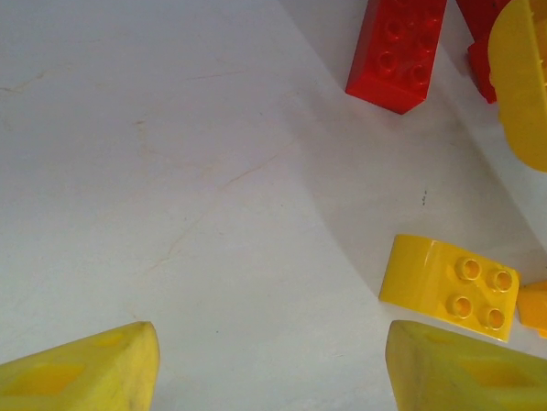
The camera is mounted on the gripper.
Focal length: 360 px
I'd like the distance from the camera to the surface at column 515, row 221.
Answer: 7.3 in
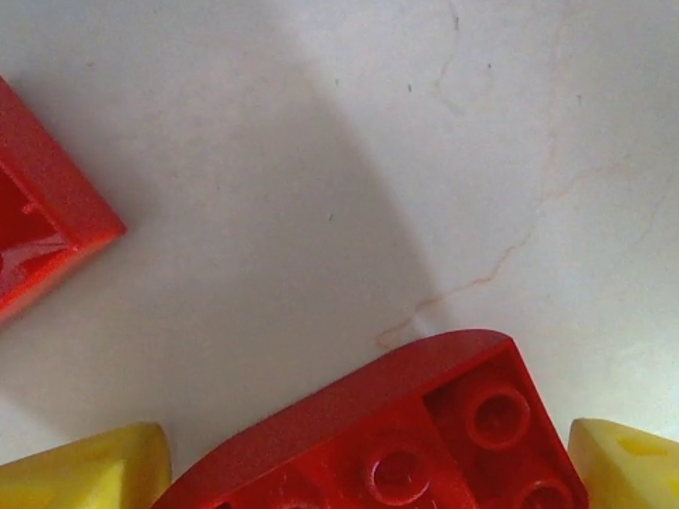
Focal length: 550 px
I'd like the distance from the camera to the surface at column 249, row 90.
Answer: 3.5 in
